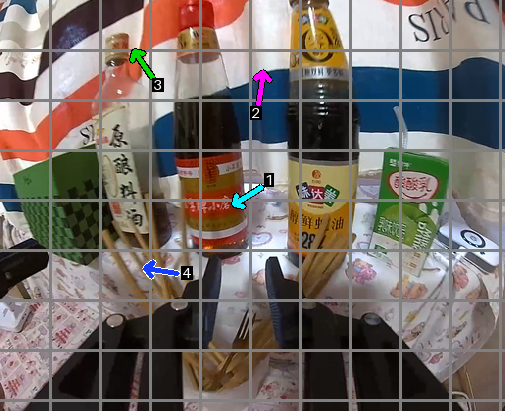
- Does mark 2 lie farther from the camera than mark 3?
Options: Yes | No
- No
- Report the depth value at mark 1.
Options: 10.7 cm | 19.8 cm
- 19.8 cm
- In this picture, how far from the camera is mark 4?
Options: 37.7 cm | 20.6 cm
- 20.6 cm
